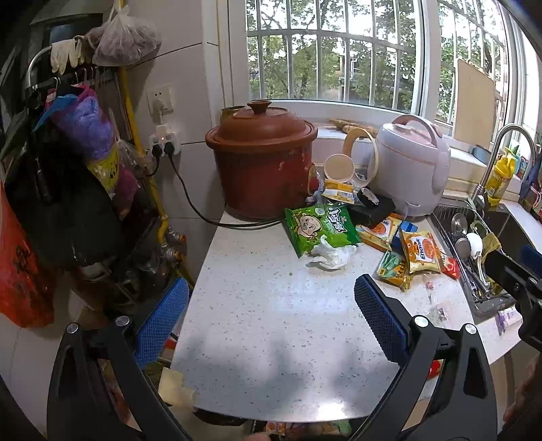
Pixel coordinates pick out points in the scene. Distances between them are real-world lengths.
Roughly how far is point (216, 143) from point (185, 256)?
67.3 cm

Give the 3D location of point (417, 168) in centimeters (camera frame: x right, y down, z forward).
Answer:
(29.7, -10.7, 34.2)

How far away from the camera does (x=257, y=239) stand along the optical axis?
419 millimetres

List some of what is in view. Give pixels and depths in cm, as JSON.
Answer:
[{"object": "green snack bag", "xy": [320, 227], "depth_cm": 38.4}, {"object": "brown clay pot", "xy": [263, 159], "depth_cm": 35.5}, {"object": "pale rice cooker", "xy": [412, 170], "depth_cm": 35.1}, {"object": "crumpled white tissue", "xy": [330, 254], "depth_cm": 34.6}, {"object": "white speckled counter", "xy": [271, 312], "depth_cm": 29.6}, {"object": "yellow Enaak packet", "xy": [422, 251], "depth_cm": 31.5}]

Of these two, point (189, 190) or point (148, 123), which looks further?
point (189, 190)

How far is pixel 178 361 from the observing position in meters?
0.229

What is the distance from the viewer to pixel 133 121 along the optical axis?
19.06 inches

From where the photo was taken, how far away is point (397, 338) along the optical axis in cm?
6.2

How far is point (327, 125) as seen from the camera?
0.587m

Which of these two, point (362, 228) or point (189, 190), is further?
point (189, 190)

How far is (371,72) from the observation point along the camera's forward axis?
54.5 cm

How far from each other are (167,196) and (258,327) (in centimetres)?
61.5

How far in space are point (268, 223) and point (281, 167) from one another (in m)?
0.136

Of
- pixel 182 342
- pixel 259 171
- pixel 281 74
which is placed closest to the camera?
pixel 182 342

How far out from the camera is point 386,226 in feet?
1.284

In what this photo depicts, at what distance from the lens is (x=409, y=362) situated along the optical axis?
44 mm

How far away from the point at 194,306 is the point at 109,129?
0.378 m

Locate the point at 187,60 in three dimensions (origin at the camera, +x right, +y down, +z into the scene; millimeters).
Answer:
(-230, -435, 407)
